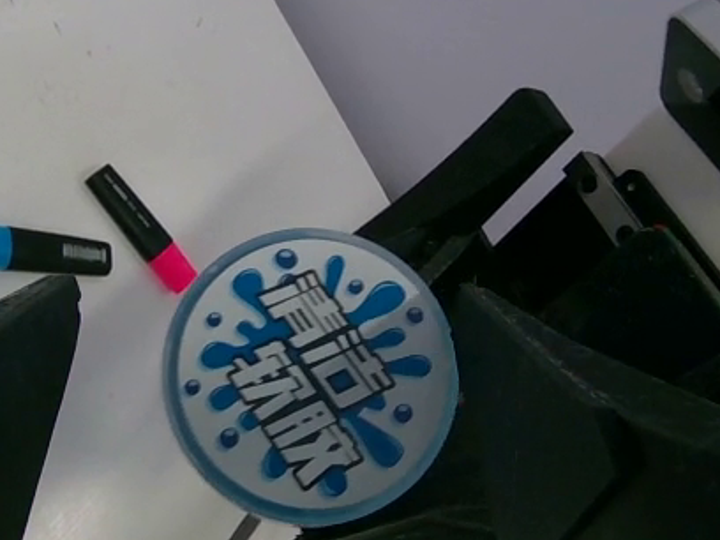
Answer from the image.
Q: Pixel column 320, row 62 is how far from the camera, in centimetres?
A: 75.1 centimetres
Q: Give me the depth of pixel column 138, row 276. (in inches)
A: 19.0 inches
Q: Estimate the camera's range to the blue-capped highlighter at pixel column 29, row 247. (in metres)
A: 0.404 metres
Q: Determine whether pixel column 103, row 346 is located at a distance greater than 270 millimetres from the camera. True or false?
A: true
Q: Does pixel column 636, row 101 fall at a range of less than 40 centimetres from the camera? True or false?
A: false
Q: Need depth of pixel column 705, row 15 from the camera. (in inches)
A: 6.7 inches
